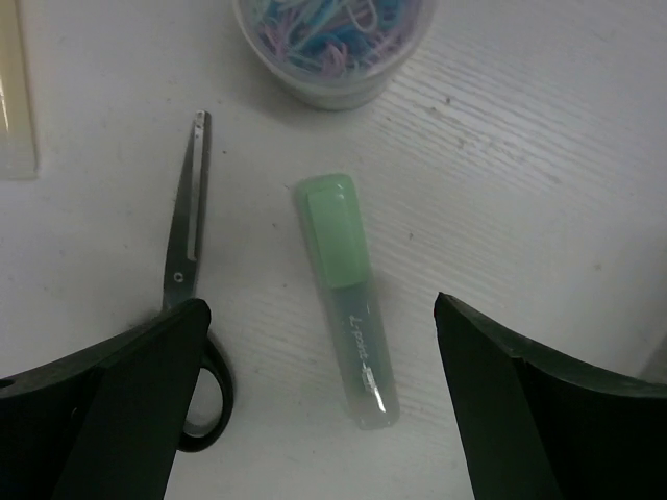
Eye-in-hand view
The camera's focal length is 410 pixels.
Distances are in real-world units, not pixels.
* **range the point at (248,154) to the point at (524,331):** 15 cm
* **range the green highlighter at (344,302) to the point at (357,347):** 2 cm
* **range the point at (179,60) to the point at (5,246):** 12 cm
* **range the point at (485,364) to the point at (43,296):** 19 cm
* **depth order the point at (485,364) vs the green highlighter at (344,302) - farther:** The green highlighter at (344,302)
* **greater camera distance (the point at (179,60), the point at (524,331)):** The point at (524,331)
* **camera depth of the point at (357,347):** 18 cm
